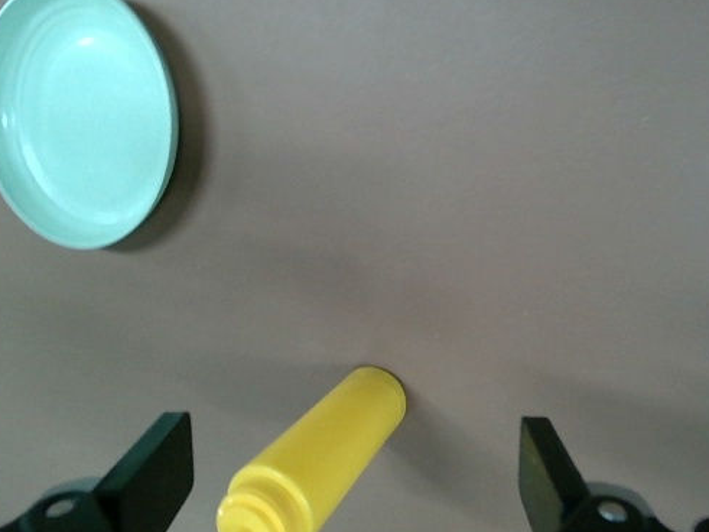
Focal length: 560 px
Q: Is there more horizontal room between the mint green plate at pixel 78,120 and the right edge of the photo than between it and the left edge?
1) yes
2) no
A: 1)
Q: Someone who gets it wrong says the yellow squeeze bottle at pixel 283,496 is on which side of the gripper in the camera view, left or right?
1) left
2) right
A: 2)
